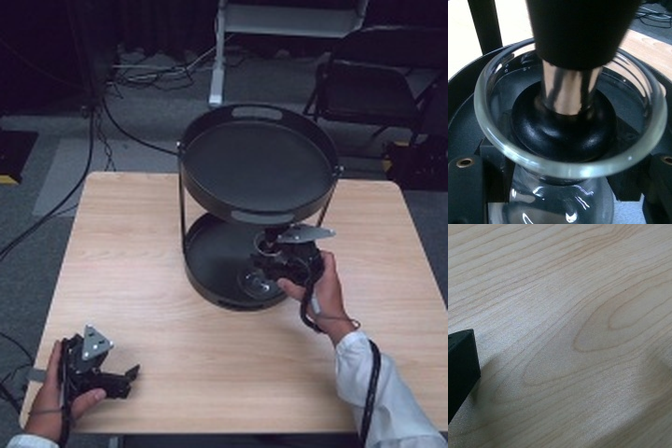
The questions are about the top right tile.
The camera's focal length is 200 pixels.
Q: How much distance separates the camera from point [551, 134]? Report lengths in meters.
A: 0.07
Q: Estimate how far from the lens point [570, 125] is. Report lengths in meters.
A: 0.07
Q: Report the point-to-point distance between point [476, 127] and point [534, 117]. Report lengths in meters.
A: 0.16
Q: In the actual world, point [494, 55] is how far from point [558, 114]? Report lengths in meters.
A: 0.19
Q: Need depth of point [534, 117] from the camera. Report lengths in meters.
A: 0.07
